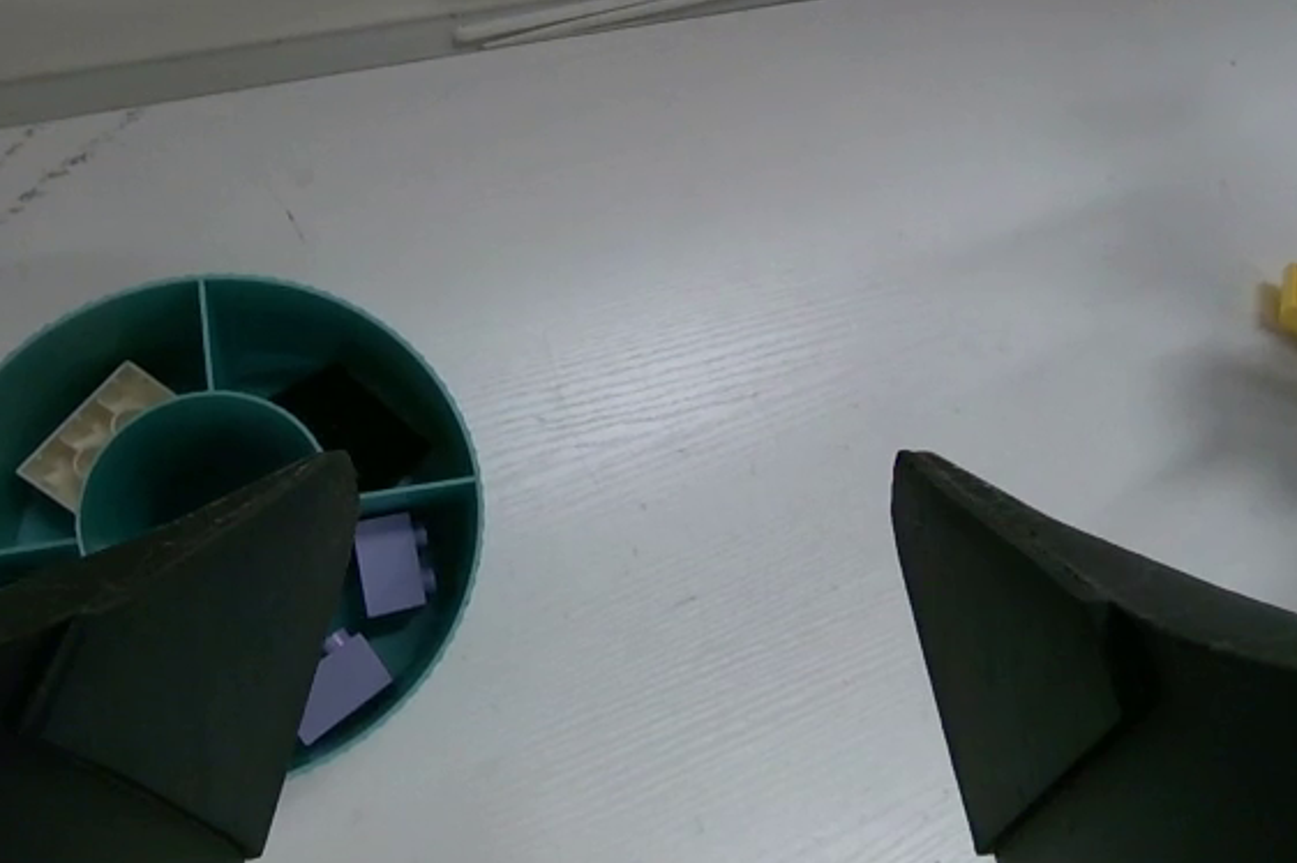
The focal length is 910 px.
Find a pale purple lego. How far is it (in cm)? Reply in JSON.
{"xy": [398, 578], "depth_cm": 29.7}
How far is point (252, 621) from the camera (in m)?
0.115
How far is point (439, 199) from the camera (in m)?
0.403
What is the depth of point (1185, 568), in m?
0.469
